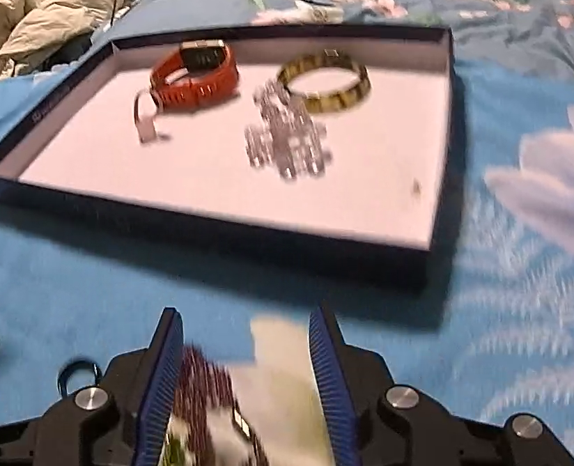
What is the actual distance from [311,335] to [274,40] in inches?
9.77

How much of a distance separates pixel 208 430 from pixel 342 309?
0.07 metres

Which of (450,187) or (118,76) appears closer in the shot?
(450,187)

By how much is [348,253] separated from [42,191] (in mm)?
174

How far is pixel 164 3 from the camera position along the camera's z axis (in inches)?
23.28

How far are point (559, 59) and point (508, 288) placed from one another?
1.576 ft

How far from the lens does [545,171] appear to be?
198mm

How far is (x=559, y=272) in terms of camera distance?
0.16m

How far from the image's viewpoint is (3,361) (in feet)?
0.57

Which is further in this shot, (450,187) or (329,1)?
(329,1)

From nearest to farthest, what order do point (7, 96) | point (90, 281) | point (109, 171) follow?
point (90, 281)
point (109, 171)
point (7, 96)

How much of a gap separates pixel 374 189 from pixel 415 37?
0.13 metres

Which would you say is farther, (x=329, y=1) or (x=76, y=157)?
(x=329, y=1)

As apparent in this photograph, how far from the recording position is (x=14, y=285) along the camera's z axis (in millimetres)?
209

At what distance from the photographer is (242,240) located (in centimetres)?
18.0

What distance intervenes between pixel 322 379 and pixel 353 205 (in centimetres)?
11.5

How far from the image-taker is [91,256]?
21.4 centimetres

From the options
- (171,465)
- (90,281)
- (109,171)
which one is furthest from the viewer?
(109,171)

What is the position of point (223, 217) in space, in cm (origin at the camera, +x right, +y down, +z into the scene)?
(-2.6, -0.6, 17.2)

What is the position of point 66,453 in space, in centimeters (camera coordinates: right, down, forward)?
(-3.6, 3.8, 5.8)

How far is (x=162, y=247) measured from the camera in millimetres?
209

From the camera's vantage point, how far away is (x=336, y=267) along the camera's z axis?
6.77 inches

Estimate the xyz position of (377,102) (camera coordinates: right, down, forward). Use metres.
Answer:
(0.058, -0.081, 0.256)
